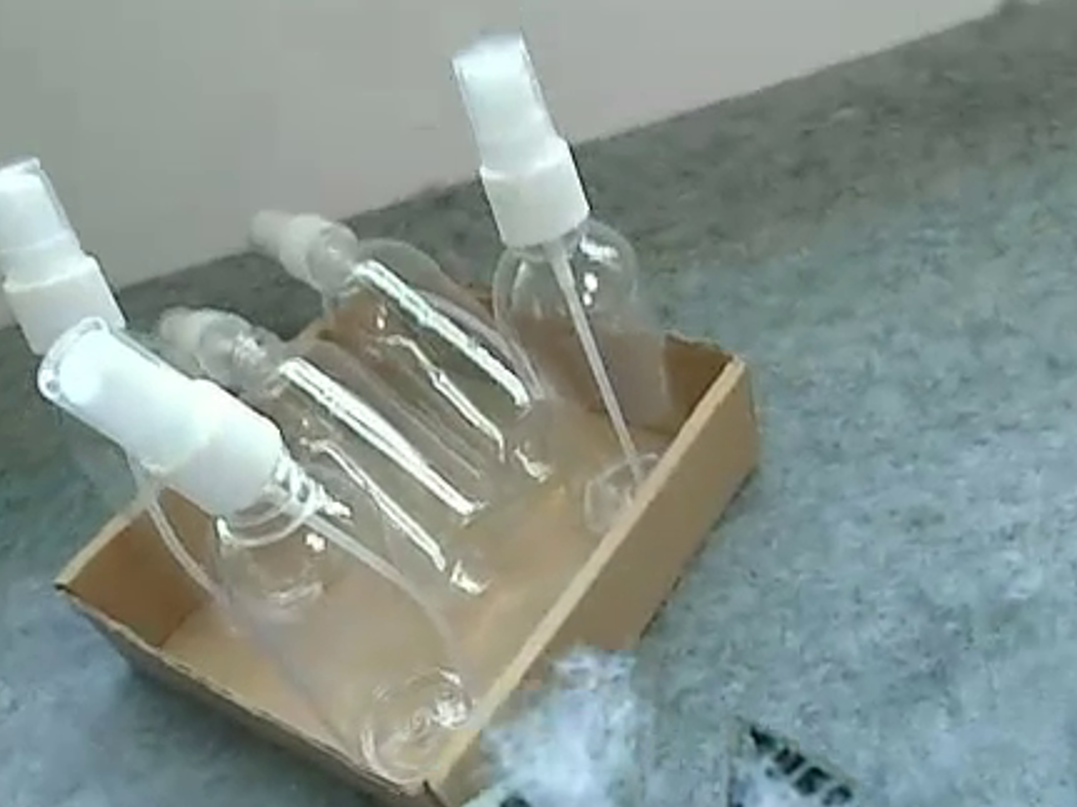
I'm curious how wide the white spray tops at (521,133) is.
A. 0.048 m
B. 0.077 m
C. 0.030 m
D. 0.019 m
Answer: D. 0.019 m
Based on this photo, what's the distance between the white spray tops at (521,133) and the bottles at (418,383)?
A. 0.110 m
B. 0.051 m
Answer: A. 0.110 m
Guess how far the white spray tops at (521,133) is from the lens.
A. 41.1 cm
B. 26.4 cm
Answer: B. 26.4 cm
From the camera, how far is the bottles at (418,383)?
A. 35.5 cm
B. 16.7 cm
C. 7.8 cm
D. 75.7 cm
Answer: A. 35.5 cm
